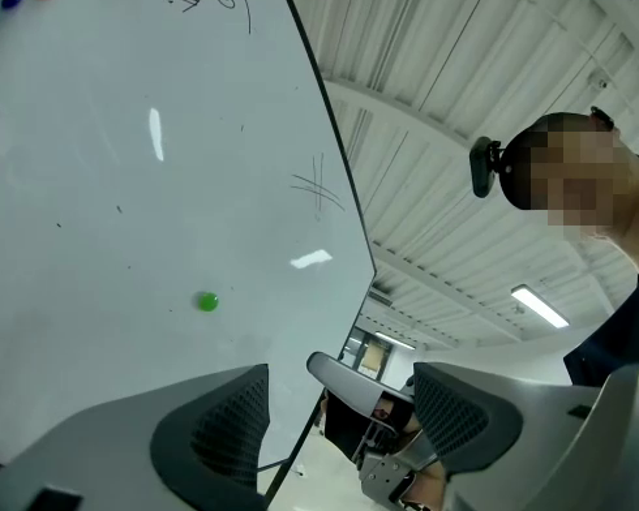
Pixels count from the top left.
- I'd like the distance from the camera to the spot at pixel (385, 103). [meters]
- It's roughly 1.152 meters from the lens.
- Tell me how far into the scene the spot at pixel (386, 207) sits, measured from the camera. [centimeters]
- The depth is 210.2 centimeters.
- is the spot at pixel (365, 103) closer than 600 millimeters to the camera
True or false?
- false
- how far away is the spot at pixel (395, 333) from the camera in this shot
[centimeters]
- 418.3 centimeters.
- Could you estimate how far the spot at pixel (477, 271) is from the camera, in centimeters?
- Roughly 201.6 centimeters from the viewpoint.
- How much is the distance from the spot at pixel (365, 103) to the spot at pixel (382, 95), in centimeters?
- approx 16.0 centimeters
